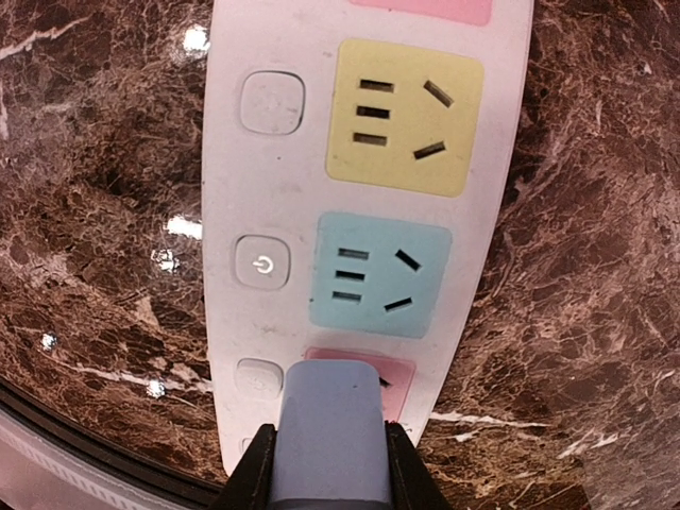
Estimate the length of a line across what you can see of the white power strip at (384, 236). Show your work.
Physical span ≈ 7.6 cm
Edges: (202, 236), (491, 236)
Span in pixels = 491 - 202 = 289 px
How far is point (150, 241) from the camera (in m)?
0.130
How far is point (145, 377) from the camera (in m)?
0.162
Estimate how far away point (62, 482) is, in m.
0.245
